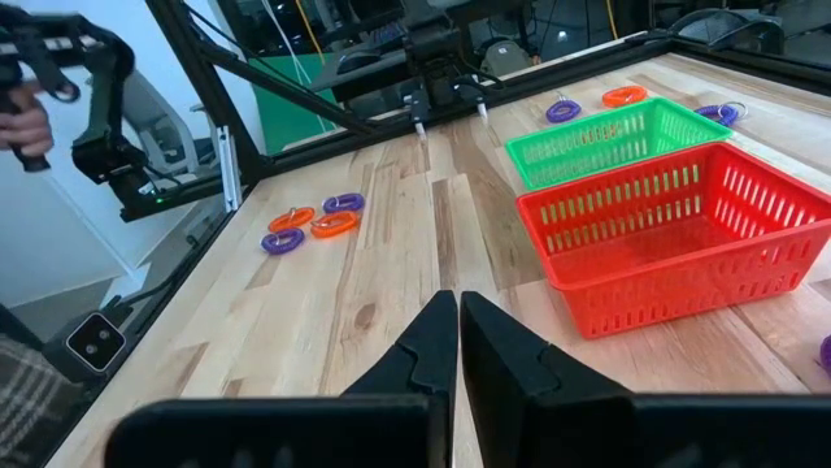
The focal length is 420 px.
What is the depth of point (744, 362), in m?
0.22
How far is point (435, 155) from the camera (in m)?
0.61
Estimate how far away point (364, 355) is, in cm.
31.8
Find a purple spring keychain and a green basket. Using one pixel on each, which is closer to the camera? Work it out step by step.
Purple spring keychain: at (281, 242), depth ≈ 51.5 cm
Green basket: at (653, 128), depth ≈ 39.4 cm
Compare the depths: 39.4 < 51.5
Closer to the camera: green basket
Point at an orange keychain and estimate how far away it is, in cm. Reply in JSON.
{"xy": [295, 219], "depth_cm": 56.0}
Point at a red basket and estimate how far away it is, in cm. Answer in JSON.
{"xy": [682, 234], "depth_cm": 31.8}
